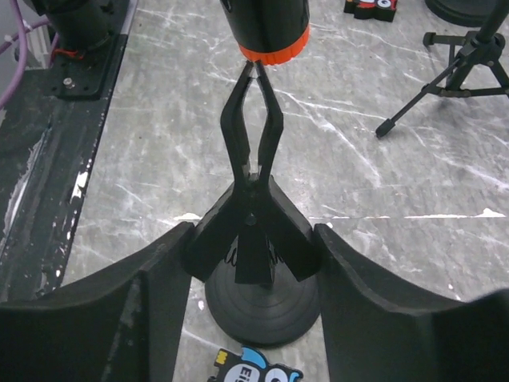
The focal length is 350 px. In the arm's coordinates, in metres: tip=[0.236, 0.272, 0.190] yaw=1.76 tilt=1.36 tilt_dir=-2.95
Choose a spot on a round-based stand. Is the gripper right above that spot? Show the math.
Round-based stand: at (266, 315)
Going straight down, the gripper lands at: (253, 231)
Error right in the picture ≈ 0.001 m
Error up in the picture ≈ -0.009 m
Picture right, in the arm's axes = (cos(yaw), sin(yaw)) = (cos(1.76), sin(1.76)) = (-0.188, 0.982)
Picture up, in the arm's axes = (-sin(yaw), cos(yaw)) = (-0.982, -0.188)
Move = error right * picture right + error up * picture up = 0.001 * (-0.188, 0.982) + (-0.009) * (-0.982, -0.188) = (0.009, 0.003) m
Target = tip + move = (0.236, 0.272) + (0.009, 0.003) = (0.245, 0.275) m
Distance to move = sqrt(0.009^2 + 0.003^2) = 0.009 m
Lined up (within 0.02 m)? 0.009 < 0.02, so yes
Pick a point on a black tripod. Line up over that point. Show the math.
Black tripod: at (482, 43)
Going straight down, the gripper lands at: (253, 231)
Error right in the picture ≈ 0.213 m
Error up in the picture ≈ 0.228 m
Picture right, in the arm's axes = (cos(yaw), sin(yaw)) = (cos(1.76), sin(1.76)) = (-0.188, 0.982)
Picture up, in the arm's axes = (-sin(yaw), cos(yaw)) = (-0.982, -0.188)
Move = error right * picture right + error up * picture up = 0.213 * (-0.188, 0.982) + 0.228 * (-0.982, -0.188) = (-0.264, 0.166) m
Target = tip + move = (0.236, 0.272) + (-0.264, 0.166) = (-0.028, 0.438) m
Distance to move = sqrt((-0.264)^2 + 0.166^2) = 0.312 m
Lined up to begin with (within 0.02 m)? 0.312 >= 0.02, so no
